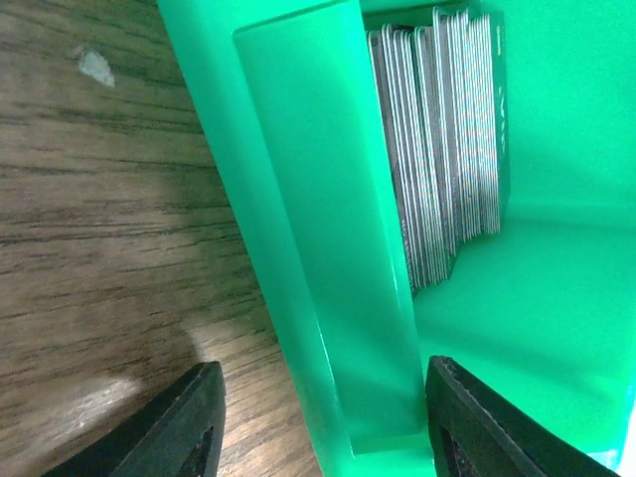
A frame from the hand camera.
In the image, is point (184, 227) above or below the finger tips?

above

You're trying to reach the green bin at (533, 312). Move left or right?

right

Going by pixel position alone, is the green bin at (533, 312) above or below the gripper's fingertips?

above

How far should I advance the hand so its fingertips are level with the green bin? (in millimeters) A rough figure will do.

31mm

